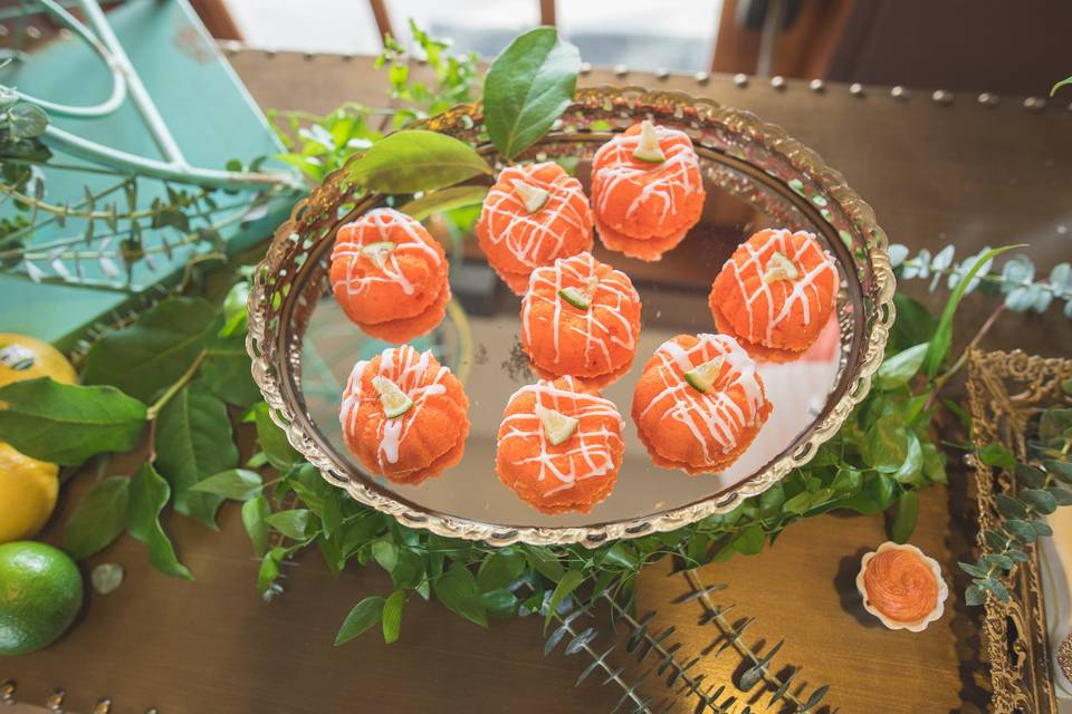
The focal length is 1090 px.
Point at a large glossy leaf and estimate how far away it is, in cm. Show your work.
Pixel: (417, 163)
Opposite edges: (353, 167), (482, 158)
Span in pixels = √((482 - 353)² + (167 - 158)²) = 129 px
True span ≈ 7.3 cm
Distance from the camera = focal length · true span / span in pixels = 1090 · 7.3 / 129 = 61.7 cm
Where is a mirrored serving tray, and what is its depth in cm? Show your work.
Pixel: (669, 307)
Opposite edges: (262, 387), (888, 267)
Span in pixels = √((888 - 262)² + (387 - 267)²) = 637 px
True span ≈ 34.4 cm
Distance from the camera = focal length · true span / span in pixels = 1090 · 34.4 / 637 = 58.9 cm
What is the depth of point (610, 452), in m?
0.534
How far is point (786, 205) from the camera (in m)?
0.621
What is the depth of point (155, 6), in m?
0.773
